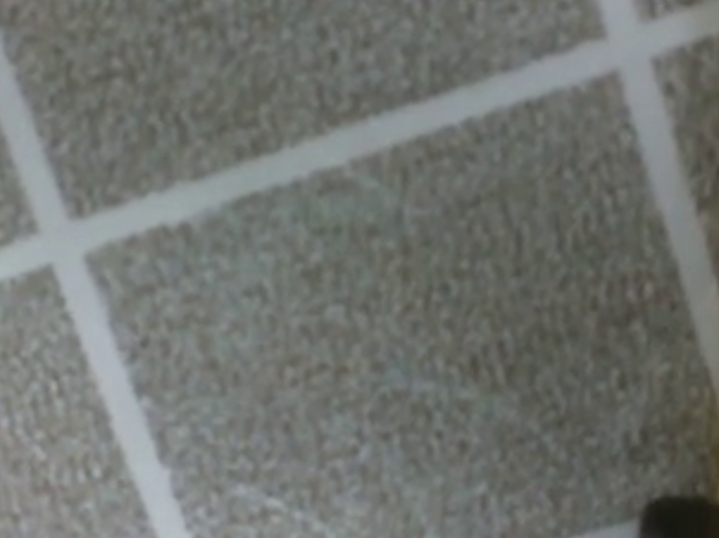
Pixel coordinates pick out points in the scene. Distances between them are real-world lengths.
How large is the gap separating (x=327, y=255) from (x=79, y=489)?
0.030 metres

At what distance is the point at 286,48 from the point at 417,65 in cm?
1.1

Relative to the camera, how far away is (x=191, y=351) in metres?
0.121

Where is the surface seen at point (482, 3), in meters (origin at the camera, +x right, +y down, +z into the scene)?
(0.010, -0.021, 0.115)

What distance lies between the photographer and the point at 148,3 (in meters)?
0.114

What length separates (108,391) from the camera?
121mm

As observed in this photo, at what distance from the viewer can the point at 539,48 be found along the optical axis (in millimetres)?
116

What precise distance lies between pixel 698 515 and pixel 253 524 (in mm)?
37

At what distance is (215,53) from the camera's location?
11.5cm

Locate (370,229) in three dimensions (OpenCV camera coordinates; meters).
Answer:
(0.001, -0.003, 0.119)

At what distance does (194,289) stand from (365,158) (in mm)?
18

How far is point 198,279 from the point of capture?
0.119 metres

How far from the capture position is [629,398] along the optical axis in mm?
122

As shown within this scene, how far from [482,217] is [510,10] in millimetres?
17

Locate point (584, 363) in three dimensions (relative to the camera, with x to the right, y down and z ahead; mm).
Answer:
(19, 8, 121)

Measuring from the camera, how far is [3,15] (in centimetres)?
11.4

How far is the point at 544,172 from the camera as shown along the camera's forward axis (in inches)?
4.66
